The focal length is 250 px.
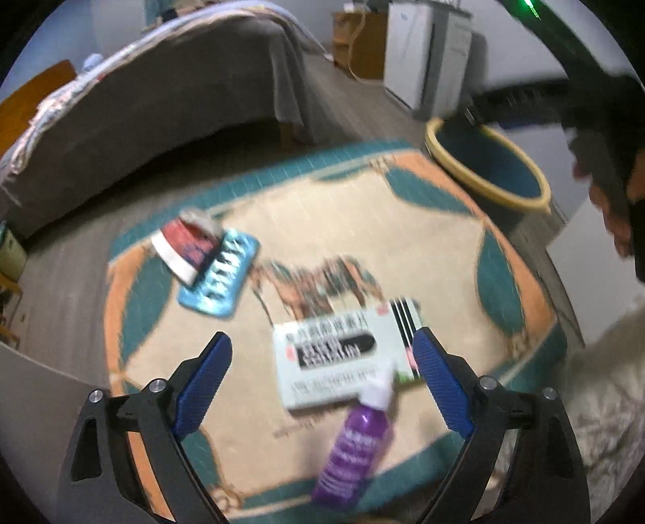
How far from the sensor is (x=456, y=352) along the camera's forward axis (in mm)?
199

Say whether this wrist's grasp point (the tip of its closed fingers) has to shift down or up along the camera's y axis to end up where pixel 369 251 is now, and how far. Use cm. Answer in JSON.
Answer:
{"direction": "up", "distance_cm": 5.1}

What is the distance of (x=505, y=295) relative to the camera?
0.218m

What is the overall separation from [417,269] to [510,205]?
0.189 metres

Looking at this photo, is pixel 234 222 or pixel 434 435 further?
pixel 234 222

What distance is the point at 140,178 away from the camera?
74.8 cm

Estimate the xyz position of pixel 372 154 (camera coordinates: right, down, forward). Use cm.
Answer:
(7.3, -16.6, 33.7)

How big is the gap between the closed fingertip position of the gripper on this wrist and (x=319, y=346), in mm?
69

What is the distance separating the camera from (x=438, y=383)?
0.083 metres

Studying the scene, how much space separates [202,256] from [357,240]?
16.9 centimetres

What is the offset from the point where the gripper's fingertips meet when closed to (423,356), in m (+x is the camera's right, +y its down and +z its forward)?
(0.046, 0.007, -0.028)

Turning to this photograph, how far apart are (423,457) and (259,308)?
0.205 metres

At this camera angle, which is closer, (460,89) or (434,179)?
(434,179)

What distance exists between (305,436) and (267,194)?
0.899 ft

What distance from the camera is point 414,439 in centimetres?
16.0

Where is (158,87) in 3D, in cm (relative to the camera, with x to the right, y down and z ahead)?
(-46.7, -50.9, 44.6)

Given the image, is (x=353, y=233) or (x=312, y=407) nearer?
(x=312, y=407)

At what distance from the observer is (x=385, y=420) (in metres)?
0.148

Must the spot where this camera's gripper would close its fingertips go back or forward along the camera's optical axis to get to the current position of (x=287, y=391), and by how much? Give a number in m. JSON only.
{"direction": "forward", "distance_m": 0.042}

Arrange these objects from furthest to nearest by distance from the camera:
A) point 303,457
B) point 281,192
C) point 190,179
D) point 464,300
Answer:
point 190,179 > point 281,192 > point 464,300 > point 303,457

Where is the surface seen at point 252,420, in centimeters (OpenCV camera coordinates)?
(-6.0, 13.0, 17.5)

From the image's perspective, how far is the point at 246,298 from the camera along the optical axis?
238 mm

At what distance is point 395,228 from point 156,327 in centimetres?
29.1

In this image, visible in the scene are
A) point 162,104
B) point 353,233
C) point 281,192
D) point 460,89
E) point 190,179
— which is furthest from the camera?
point 460,89

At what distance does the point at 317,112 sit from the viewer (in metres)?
0.939

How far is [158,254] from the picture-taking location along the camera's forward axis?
0.260 m

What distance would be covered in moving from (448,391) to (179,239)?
0.936ft
